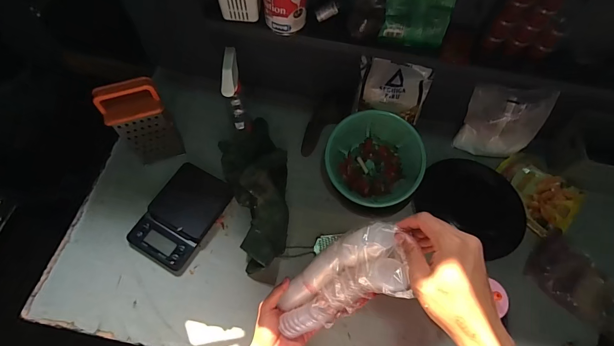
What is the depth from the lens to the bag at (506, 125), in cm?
70.1
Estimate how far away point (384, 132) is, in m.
0.631
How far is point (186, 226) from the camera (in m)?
0.654
